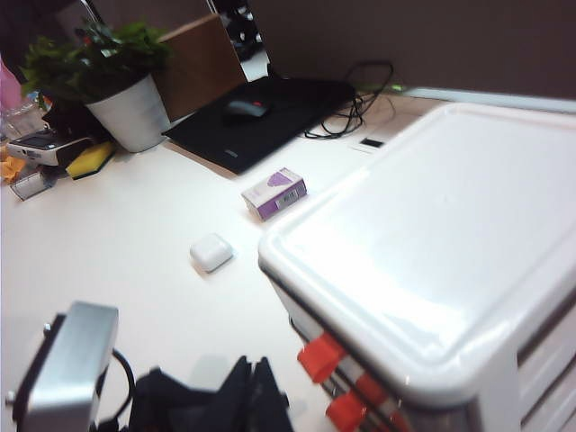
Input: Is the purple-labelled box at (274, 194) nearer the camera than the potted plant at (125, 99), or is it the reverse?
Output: purple-labelled box
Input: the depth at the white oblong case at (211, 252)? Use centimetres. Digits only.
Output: 48.2
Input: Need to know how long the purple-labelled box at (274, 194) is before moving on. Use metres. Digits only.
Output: 0.079
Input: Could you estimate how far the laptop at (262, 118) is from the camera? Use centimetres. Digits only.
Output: 75.7
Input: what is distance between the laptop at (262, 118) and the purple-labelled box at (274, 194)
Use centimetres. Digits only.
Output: 28.3
